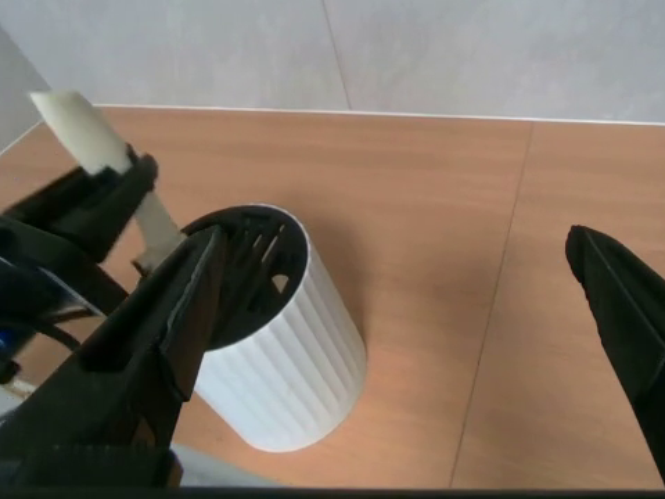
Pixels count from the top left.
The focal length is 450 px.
Please give distance of point (x=478, y=33) from point (x=579, y=65). In inches, please. Return JSON.
Answer: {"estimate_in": 6.0}
Please give distance of point (x=288, y=175) from point (x=374, y=236). In inches, please. Return JSON.
Answer: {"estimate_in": 8.9}
Please give distance of point (x=462, y=229) from point (x=385, y=376). In inches, please. Return JSON.
Answer: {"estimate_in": 9.1}
